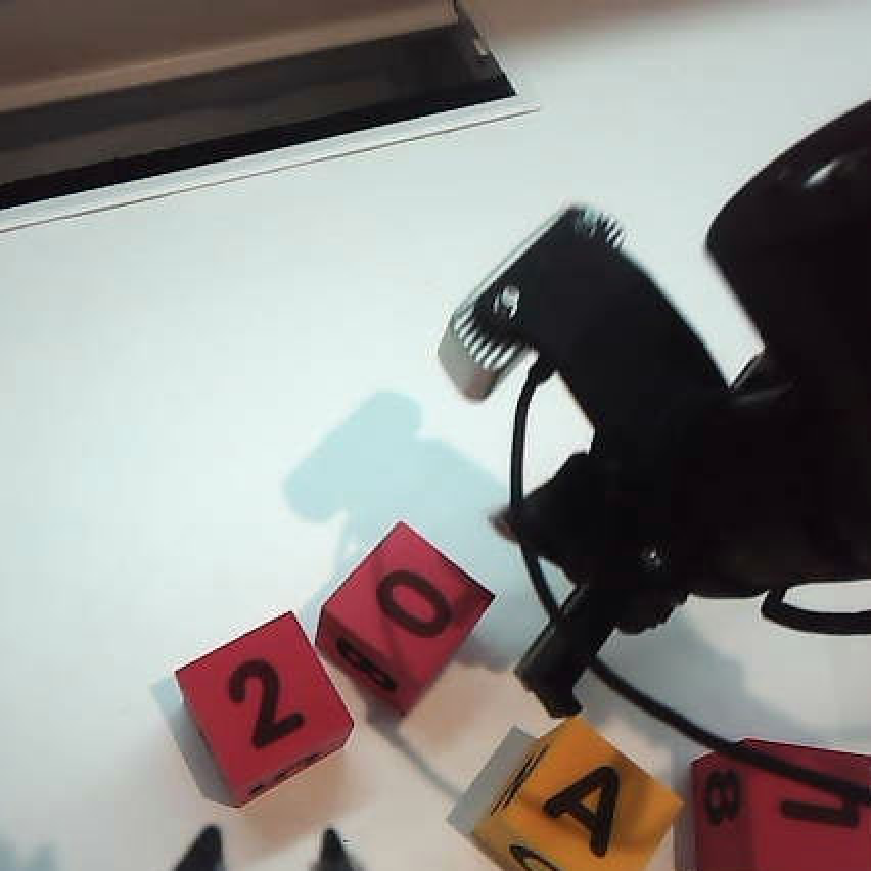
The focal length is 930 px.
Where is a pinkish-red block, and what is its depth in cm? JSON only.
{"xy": [405, 608], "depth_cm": 36.2}
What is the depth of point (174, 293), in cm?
48.1
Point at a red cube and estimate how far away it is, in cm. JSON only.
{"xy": [268, 710], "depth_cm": 34.5}
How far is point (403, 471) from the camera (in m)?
0.451
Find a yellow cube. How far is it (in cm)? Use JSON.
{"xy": [577, 822], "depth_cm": 34.0}
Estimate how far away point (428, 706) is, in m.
0.403
